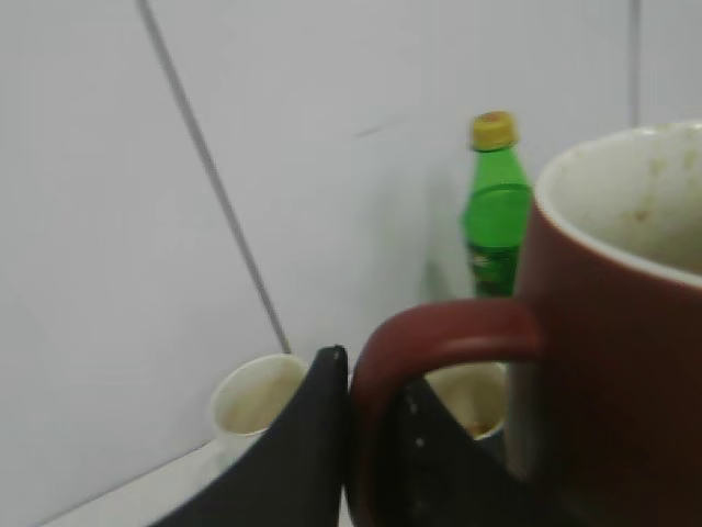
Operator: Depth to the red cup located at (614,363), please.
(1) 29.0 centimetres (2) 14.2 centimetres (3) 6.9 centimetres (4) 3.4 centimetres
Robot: 3
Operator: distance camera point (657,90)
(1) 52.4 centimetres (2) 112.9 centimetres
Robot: 1
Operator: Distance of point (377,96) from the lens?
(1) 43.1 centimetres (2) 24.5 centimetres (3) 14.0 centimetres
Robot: 1
